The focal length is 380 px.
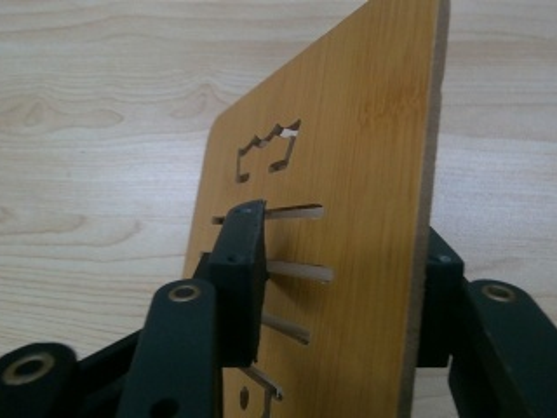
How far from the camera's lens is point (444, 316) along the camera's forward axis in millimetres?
73

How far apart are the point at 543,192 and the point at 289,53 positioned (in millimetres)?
136

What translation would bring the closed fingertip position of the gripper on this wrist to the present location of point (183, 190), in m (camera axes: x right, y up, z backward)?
(-0.060, 0.016, -0.083)

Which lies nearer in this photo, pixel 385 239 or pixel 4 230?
pixel 385 239

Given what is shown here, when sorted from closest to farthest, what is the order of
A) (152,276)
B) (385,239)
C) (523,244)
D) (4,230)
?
(385,239) < (523,244) < (152,276) < (4,230)

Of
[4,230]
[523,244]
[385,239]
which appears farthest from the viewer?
[4,230]

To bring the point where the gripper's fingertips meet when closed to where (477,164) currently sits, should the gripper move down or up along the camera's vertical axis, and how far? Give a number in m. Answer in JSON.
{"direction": "up", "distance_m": 0.026}

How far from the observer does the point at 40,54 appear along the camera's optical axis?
23.0 cm

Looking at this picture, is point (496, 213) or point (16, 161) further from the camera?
point (16, 161)

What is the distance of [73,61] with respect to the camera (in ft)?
0.733

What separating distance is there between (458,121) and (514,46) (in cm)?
4.4

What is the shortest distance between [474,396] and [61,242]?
0.206 metres

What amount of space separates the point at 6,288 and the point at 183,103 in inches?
5.45

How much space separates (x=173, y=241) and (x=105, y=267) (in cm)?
3.9

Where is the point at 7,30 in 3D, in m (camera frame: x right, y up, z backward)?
(-0.168, 0.111, -0.238)

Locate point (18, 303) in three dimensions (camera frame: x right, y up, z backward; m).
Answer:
(-0.139, -0.051, -0.204)

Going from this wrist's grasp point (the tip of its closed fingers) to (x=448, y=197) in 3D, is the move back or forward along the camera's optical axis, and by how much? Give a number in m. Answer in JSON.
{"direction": "forward", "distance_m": 0.056}

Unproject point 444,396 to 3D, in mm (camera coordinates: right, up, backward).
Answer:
(70, -79, -156)

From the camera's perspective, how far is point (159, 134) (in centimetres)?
20.3

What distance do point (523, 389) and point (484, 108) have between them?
0.505 ft

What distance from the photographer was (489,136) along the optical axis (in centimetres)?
16.8

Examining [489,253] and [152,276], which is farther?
[152,276]

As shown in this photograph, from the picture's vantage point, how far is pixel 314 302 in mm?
80

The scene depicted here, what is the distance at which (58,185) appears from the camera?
0.211 meters

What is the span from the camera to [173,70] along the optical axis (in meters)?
0.208

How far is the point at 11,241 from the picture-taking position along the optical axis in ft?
0.693

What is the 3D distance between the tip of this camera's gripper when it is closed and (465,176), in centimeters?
9.4
